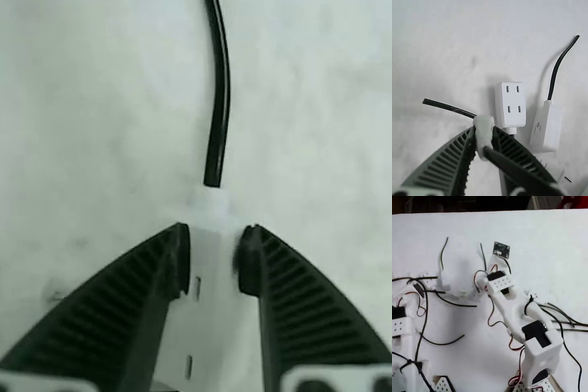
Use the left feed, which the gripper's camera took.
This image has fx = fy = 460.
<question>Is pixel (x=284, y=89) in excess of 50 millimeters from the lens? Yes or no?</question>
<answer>Yes.</answer>
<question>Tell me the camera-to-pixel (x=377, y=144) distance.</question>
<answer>Estimated at 124 millimeters.</answer>
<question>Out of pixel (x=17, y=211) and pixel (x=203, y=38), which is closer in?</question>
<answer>That's pixel (x=203, y=38).</answer>
